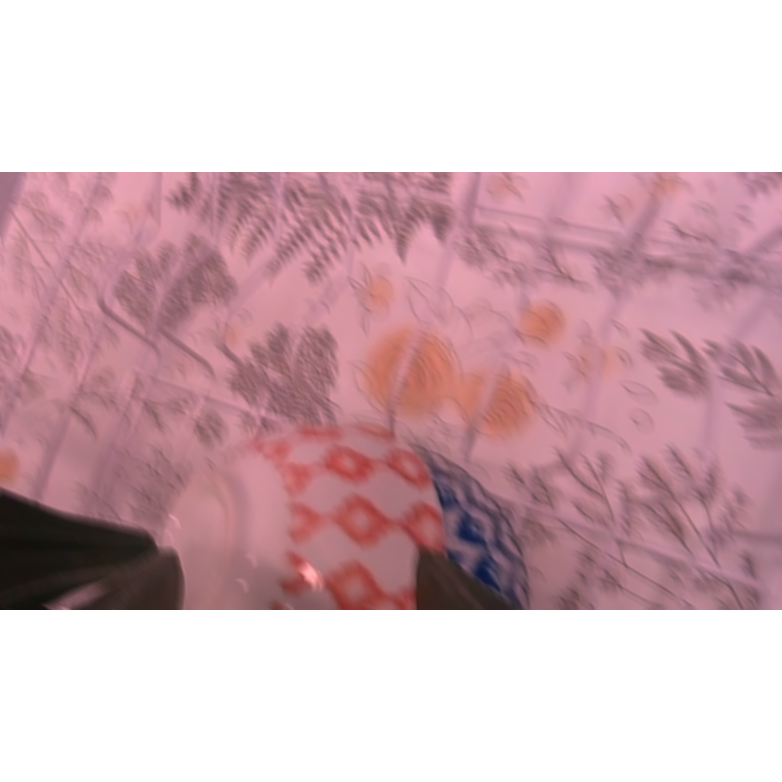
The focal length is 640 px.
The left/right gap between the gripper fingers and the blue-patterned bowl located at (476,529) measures 6.1 cm right.
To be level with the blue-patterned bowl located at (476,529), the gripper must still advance 4.6 cm.
